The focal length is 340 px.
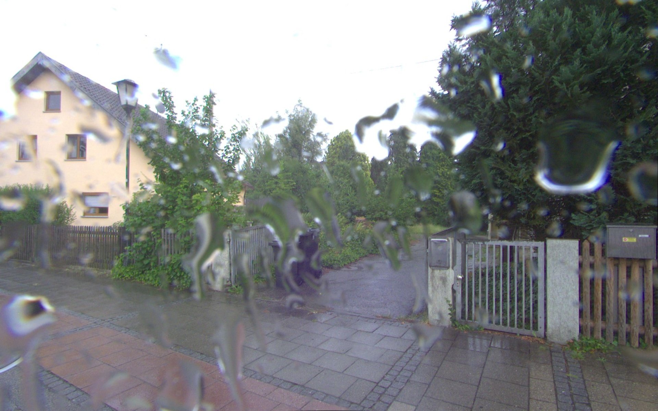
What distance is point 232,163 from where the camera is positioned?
7.75 meters

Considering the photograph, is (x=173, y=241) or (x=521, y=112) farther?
(x=173, y=241)

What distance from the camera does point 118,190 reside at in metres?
15.6

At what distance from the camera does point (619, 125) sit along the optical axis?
131 inches

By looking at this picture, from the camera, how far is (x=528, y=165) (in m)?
3.95

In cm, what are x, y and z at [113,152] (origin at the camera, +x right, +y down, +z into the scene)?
(-1007, -266, 1568)

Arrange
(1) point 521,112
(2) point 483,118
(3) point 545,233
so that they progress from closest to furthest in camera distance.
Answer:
(1) point 521,112 < (2) point 483,118 < (3) point 545,233

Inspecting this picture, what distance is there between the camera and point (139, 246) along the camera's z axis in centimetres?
690

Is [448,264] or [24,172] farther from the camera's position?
[24,172]

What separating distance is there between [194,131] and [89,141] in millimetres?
11608

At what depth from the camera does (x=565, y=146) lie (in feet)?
12.5

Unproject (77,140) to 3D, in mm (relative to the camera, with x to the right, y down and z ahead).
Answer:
(-12031, -3262, 16049)

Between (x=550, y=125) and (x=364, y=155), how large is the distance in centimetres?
2930

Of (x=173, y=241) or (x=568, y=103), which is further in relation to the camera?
(x=173, y=241)

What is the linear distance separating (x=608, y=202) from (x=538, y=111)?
131 cm

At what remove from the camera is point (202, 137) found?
7.99 meters

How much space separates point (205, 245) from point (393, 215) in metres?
13.6

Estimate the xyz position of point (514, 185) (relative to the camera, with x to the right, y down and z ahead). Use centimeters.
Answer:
(228, -32, 414)

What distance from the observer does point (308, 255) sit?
6901 millimetres

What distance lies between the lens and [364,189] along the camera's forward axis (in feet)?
70.1

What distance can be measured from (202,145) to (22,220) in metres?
7.25

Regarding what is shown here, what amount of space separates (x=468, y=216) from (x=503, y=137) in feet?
85.2

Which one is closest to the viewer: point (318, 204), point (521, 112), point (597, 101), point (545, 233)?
point (597, 101)
